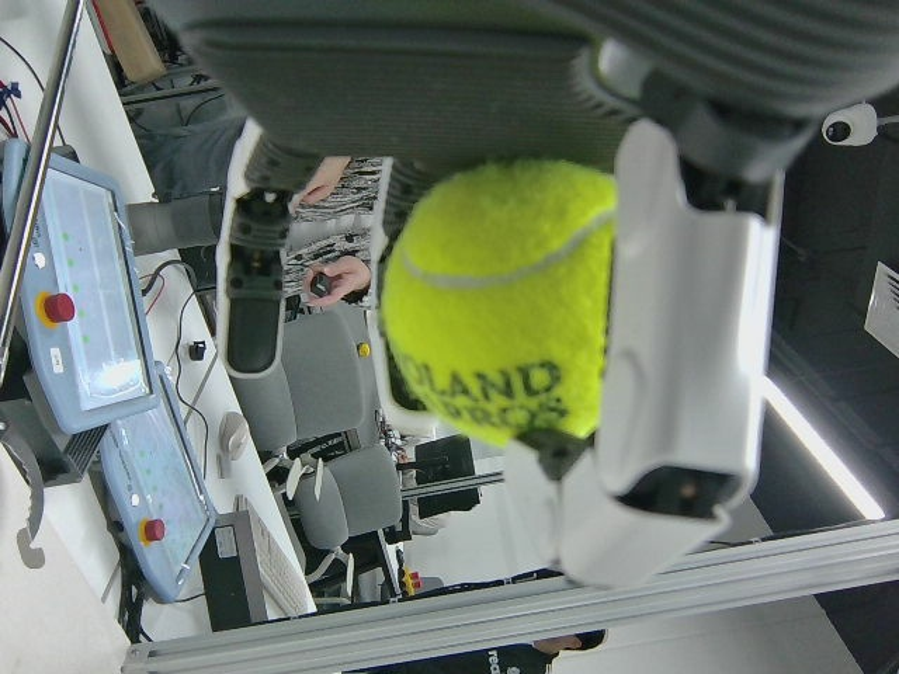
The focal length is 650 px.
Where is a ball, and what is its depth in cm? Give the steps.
Location: (497, 308)
Edge pixels: (483, 439), (506, 164)
Size in pixels = sqrt((506 - 483)**2 + (439 - 164)**2) = 276 px
Physical size ~ 5.0 cm
Distance = focal length * physical size / size in pixels = 650 * 5.0 / 276 = 11.8 cm
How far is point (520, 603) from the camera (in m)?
0.662
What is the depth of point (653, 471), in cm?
8.1
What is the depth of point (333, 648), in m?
0.672
